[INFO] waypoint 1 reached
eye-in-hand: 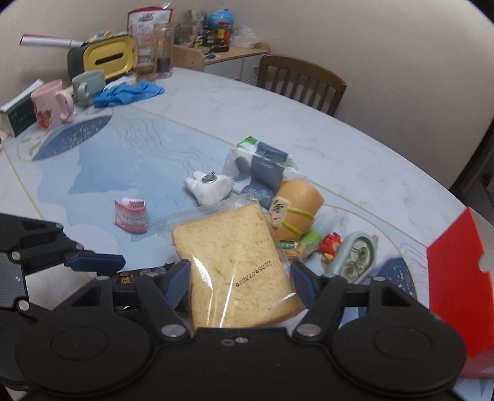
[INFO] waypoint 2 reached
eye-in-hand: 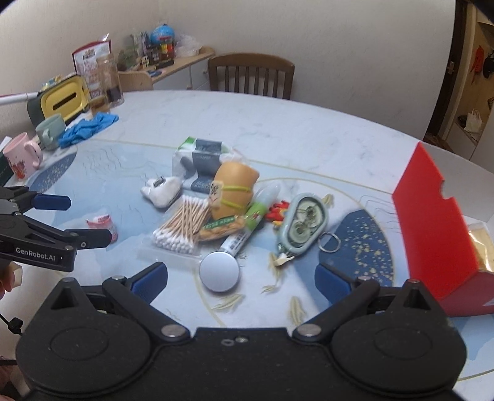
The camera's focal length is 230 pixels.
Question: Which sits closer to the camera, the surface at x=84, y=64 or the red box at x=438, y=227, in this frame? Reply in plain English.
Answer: The red box at x=438, y=227 is closer.

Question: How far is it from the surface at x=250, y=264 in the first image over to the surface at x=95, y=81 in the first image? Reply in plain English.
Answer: Somewhere around 54.0cm.

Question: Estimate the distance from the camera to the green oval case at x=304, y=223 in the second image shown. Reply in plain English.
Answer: Looks like 25.1cm.

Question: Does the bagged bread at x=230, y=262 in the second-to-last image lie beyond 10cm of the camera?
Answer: yes

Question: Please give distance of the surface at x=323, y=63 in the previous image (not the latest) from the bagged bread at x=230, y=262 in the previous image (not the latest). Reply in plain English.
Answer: My estimate is 117.8cm.

